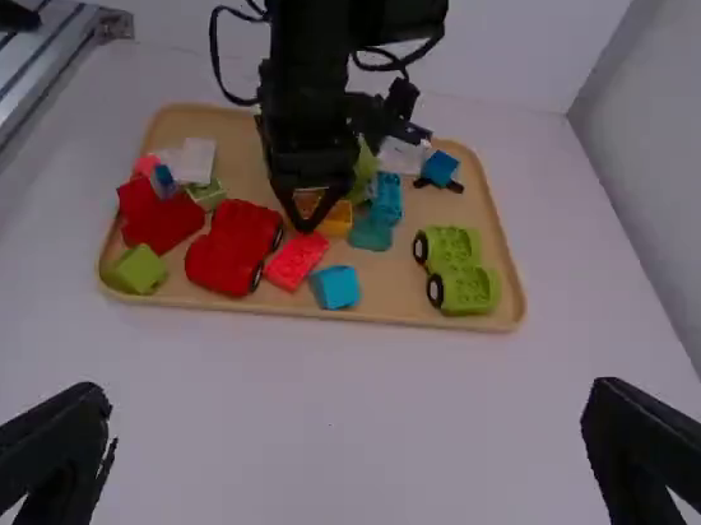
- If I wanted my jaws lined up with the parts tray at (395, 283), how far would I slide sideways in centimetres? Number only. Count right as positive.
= 4.4
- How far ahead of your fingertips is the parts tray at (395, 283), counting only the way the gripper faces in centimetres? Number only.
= 32.1
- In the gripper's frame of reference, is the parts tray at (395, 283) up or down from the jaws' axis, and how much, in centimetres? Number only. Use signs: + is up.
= -17.7
